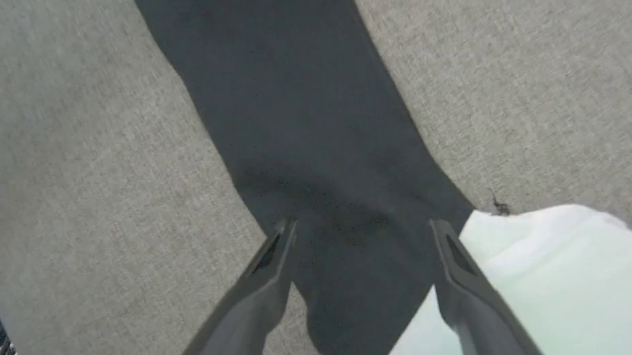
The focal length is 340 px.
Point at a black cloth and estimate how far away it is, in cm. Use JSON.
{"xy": [248, 8], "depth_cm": 12.7}
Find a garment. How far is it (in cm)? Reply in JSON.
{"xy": [584, 277], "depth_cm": 11.5}
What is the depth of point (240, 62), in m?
0.125
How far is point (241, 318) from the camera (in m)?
0.074
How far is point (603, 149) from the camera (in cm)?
12.9
